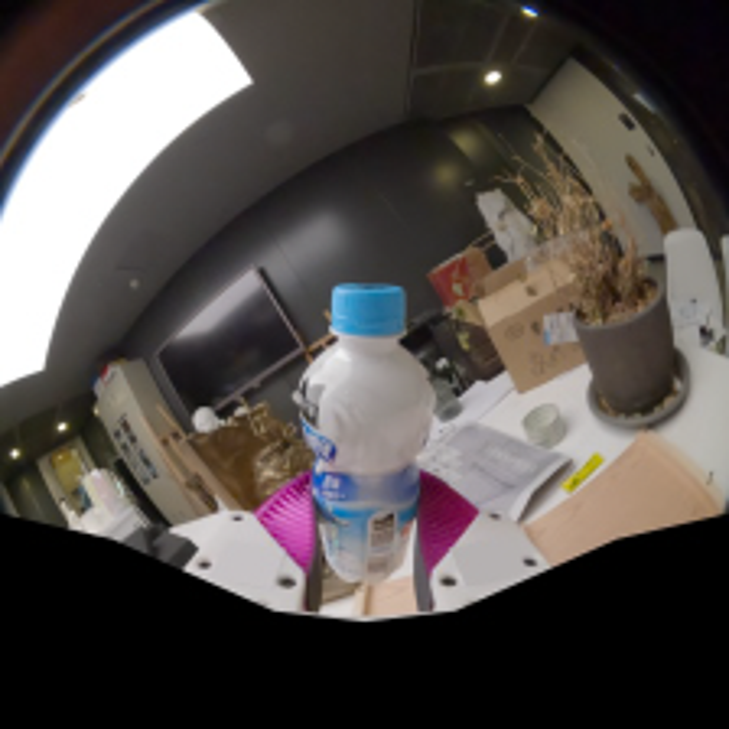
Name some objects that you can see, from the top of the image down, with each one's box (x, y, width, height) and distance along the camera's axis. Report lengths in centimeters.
cardboard box: [478, 260, 108, 134]; 65.3 cm
wall-mounted television: [156, 267, 150, 146]; 239.0 cm
small glass bowl: [524, 404, 42, 45]; 44.7 cm
brown paper bag: [189, 404, 123, 107]; 67.8 cm
yellow marker: [563, 452, 42, 39]; 32.9 cm

